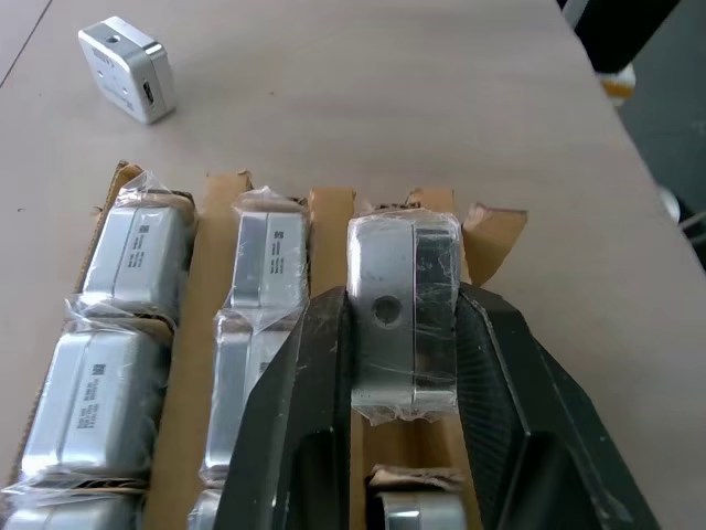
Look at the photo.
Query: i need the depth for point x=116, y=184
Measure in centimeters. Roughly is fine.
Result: 17 cm
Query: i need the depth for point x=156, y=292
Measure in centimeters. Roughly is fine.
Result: 14 cm
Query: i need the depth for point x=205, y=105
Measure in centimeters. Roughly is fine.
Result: 25 cm
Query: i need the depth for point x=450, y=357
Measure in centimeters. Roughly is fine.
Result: 9 cm
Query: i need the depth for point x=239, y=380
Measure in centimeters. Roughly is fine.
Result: 12 cm
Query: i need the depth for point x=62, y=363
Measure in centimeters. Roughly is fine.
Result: 12 cm
